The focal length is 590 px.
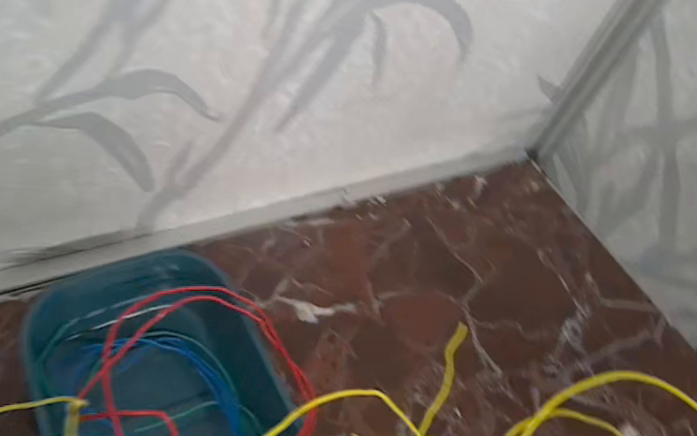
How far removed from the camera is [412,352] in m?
0.605

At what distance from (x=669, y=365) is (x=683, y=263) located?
158mm

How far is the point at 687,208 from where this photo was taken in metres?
0.797

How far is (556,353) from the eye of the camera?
26.35 inches

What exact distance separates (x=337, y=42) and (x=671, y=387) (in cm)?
50.4

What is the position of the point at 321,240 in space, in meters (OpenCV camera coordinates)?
(-0.032, 0.021, 0.653)

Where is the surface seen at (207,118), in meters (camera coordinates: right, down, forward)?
(-0.133, -0.087, 0.537)

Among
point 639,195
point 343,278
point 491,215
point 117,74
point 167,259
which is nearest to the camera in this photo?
point 117,74

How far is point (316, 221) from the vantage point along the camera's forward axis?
66.8cm

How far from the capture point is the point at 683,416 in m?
0.675

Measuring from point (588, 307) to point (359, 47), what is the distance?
39.9 cm

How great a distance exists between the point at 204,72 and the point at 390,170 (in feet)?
1.104

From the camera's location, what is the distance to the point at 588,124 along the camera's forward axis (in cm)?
87.7

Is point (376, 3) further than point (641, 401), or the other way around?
point (641, 401)

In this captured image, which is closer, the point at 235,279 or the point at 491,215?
the point at 235,279

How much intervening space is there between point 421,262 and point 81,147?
1.245ft

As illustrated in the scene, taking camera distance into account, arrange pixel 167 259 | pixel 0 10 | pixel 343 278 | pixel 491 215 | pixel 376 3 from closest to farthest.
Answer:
pixel 0 10 → pixel 167 259 → pixel 376 3 → pixel 343 278 → pixel 491 215

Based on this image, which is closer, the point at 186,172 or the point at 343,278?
the point at 186,172

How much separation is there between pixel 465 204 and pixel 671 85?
0.967 feet

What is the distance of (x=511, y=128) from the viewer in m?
0.880

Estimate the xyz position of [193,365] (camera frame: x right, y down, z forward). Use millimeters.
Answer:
(-136, 117, 509)

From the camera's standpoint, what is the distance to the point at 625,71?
0.817m

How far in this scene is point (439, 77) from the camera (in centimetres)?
69.2
